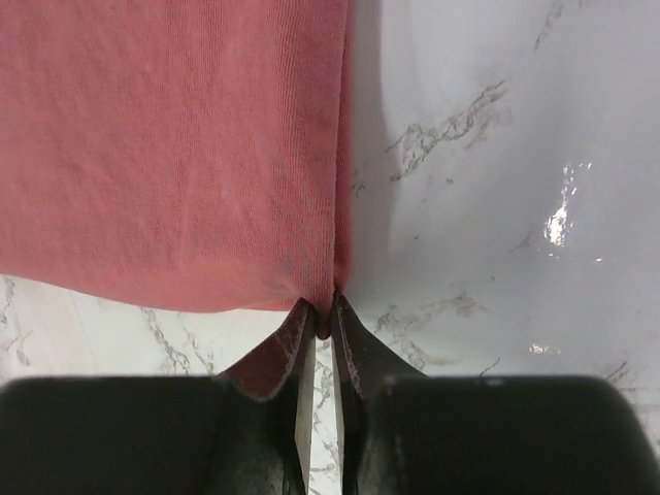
> Give the depth of pixel (x=401, y=139) relative to the camera. I need it in mm.
122 mm
> Estimate the real-world distance between pixel (x=72, y=176) and pixel (x=207, y=284). I need it in mm.
72 mm
> How far is pixel (x=538, y=139) away from pixel (x=457, y=308)? I need it in mm.
58 mm
> What's the distance from my viewpoint to pixel (x=72, y=176)? I need it in mm.
160 mm
